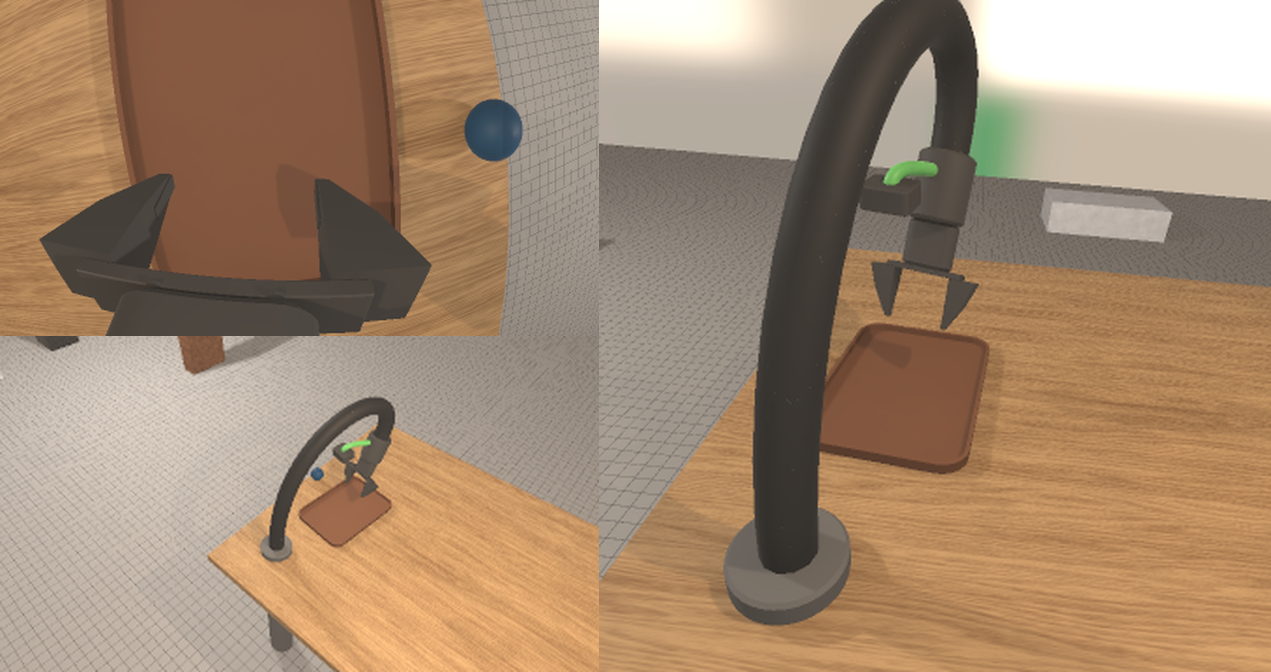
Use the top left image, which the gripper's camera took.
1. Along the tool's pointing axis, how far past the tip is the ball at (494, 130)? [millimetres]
The approach depth from the fingertips to the ball at (494, 130) is about 46 mm.
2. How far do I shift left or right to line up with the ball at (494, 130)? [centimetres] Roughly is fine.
Taken left-right from the claw, the ball at (494, 130) is located 15 cm right.
